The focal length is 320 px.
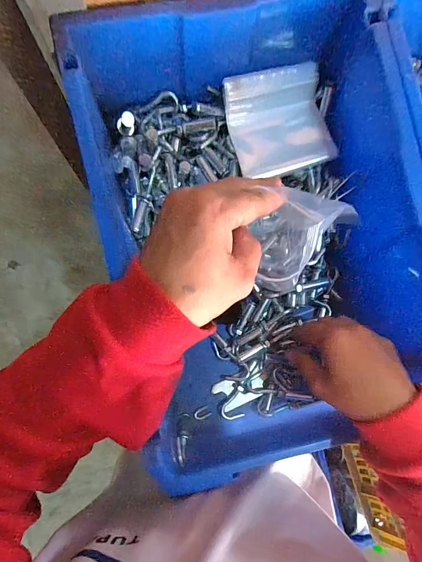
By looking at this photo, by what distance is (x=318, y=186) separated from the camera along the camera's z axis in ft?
1.35

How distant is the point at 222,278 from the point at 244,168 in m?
0.22

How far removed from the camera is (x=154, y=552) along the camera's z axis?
8.42 inches

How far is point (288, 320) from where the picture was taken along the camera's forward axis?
0.42m

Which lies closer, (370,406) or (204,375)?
(370,406)

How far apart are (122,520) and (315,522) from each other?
21.6cm

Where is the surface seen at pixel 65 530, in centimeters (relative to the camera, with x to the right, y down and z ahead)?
(-13.4, 23.4, 25.8)

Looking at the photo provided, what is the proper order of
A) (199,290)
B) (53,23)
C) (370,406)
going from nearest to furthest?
1. (199,290)
2. (370,406)
3. (53,23)

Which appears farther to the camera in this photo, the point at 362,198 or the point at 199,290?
the point at 362,198

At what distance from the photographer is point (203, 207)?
210 mm

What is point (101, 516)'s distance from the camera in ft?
0.92

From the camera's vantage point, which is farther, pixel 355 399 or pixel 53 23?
pixel 53 23

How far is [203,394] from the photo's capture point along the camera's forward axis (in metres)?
0.40

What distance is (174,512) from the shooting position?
10.85 inches

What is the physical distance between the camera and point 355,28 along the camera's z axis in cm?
37.6

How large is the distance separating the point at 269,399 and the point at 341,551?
177 millimetres

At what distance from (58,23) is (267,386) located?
16.20 inches

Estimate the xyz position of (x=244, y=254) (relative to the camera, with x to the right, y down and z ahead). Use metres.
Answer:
(0.025, -0.013, 0.241)

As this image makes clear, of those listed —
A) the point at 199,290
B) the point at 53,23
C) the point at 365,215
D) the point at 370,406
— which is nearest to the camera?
the point at 199,290

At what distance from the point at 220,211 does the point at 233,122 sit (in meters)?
0.24

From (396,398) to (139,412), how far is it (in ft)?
0.72

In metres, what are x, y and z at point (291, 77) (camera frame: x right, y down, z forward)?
(0.091, -0.210, 0.411)

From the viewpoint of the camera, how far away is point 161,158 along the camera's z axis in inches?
15.84
